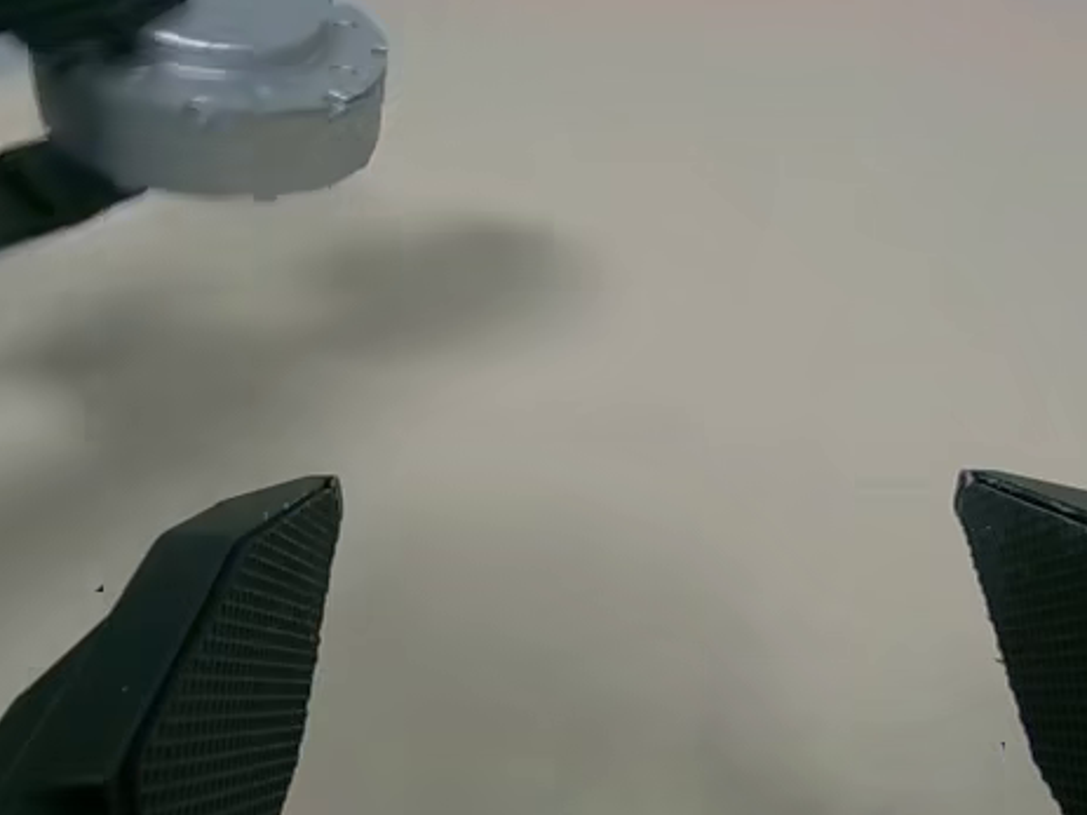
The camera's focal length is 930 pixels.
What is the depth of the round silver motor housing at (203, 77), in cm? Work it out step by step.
Physical size: about 8.1 cm
Edge pixels: (36, 62), (382, 93)
Size in the image = sqrt((382 - 36)^2 + (93 - 62)^2) = 347 px
Distance = focal length * physical size / size in the image = 930 * 8.1 / 347 = 21.7 cm
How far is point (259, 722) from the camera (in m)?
0.078
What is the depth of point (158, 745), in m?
0.061
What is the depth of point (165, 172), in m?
0.223
